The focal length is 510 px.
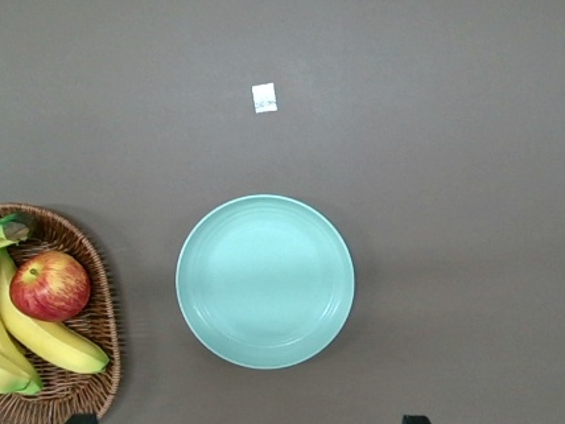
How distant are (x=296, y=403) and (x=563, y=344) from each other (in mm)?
321

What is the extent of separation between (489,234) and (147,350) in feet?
1.376

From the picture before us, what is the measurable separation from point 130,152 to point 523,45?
1.470 feet

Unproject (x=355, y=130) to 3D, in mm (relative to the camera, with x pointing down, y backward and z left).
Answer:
(-90, -571, -81)

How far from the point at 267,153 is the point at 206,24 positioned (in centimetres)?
15.4

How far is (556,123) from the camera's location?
566 mm

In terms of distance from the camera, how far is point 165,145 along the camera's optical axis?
577 millimetres

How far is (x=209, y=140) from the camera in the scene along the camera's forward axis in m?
0.575

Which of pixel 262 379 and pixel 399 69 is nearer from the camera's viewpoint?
pixel 399 69

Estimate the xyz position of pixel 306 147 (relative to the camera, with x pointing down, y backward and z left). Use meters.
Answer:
(-0.072, -0.574, -0.027)

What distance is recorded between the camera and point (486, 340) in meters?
0.590

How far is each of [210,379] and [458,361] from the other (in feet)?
0.966

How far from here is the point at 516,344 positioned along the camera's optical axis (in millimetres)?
590

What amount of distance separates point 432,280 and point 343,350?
13.1 cm

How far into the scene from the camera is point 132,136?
0.577m

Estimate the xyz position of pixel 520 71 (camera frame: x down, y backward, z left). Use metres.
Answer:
(-0.152, -0.561, -0.260)

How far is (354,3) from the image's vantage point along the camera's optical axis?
0.558 meters

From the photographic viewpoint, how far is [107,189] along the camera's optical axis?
583 mm

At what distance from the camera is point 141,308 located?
59.6 cm

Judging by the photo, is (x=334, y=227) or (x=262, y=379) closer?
(x=334, y=227)
